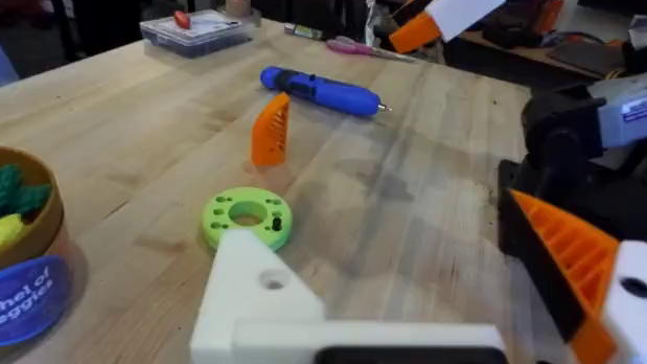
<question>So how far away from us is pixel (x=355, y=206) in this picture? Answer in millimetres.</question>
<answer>Seen from the camera, pixel (x=355, y=206) lies at a depth of 444 mm.</answer>
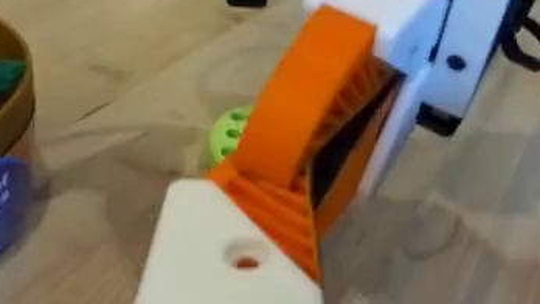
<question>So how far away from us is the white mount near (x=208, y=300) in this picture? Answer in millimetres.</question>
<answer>Seen from the camera, the white mount near (x=208, y=300) lies at a depth of 101 mm.</answer>
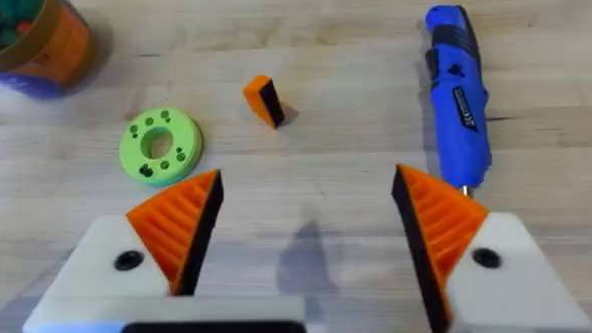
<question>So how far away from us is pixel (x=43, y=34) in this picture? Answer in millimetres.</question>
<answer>Seen from the camera, pixel (x=43, y=34) lies at a depth of 390 mm.</answer>
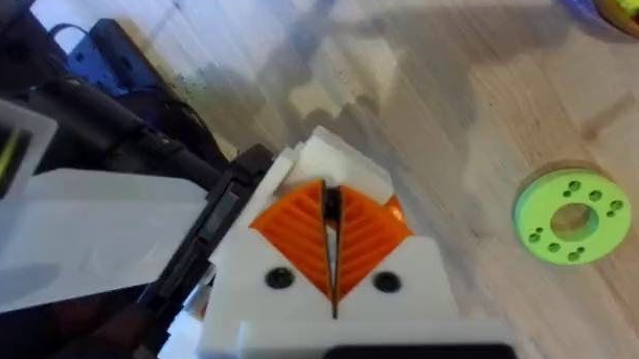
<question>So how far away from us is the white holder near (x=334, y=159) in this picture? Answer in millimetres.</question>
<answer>Seen from the camera, the white holder near (x=334, y=159) lies at a depth of 191 mm.</answer>
